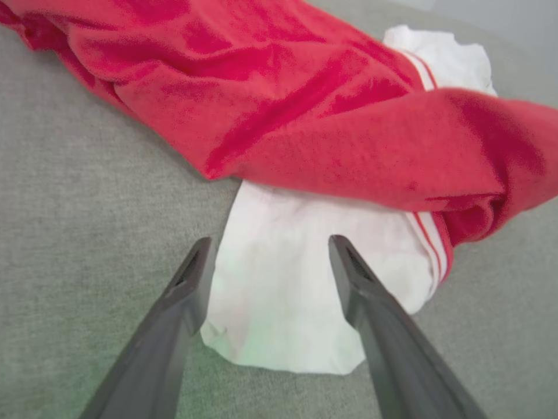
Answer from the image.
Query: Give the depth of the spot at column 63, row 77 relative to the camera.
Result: Around 151 mm.
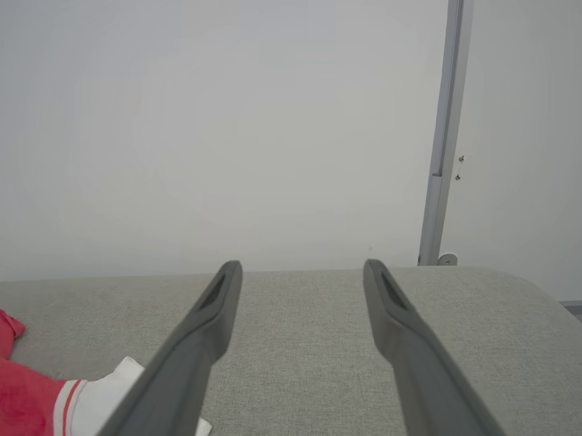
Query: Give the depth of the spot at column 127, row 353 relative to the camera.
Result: Around 340 mm.
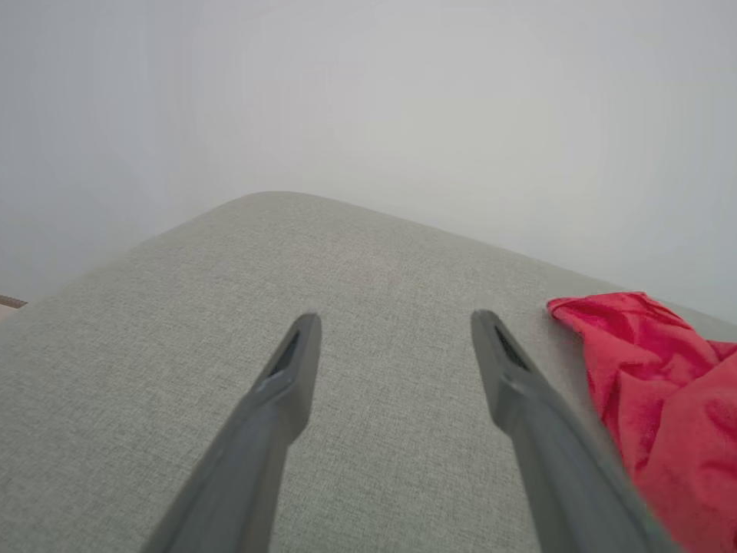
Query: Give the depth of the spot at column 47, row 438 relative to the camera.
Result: Around 217 mm.
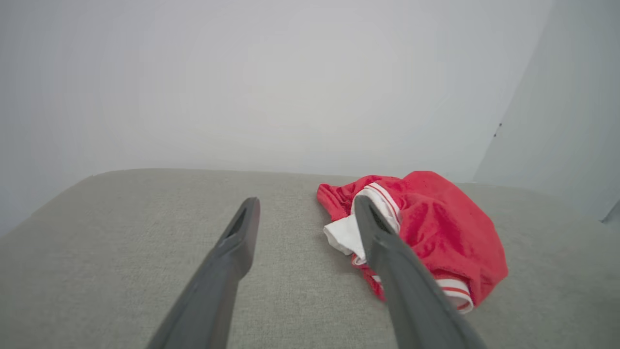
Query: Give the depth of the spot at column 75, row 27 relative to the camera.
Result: Around 430 mm.
